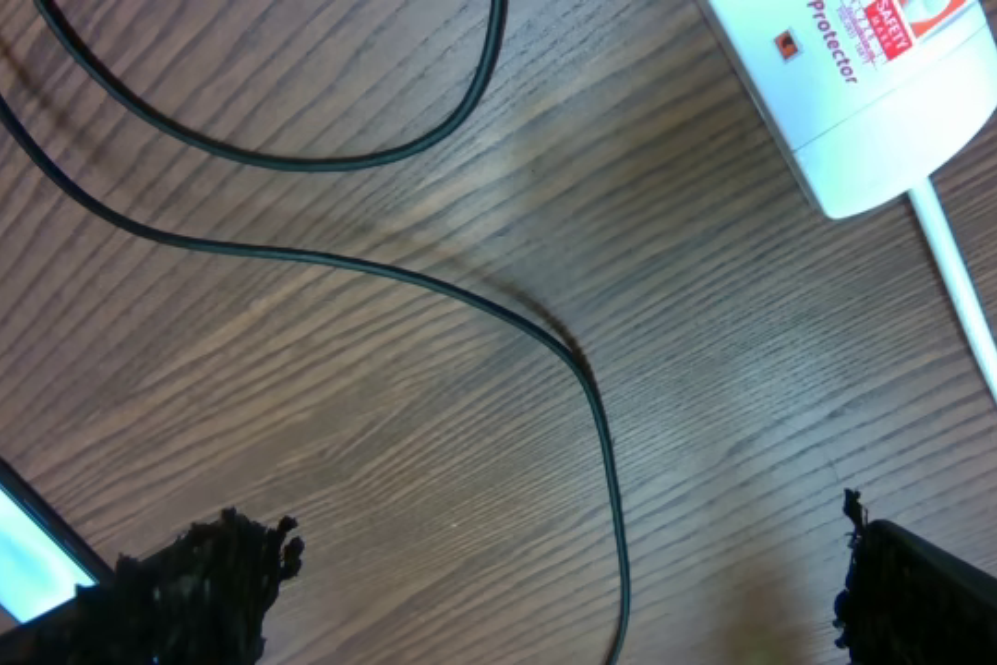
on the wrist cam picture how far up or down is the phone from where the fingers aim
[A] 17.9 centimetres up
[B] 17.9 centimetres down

B

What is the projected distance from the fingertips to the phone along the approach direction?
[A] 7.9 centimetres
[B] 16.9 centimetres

B

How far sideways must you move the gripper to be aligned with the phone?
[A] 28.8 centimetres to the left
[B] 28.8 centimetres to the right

A

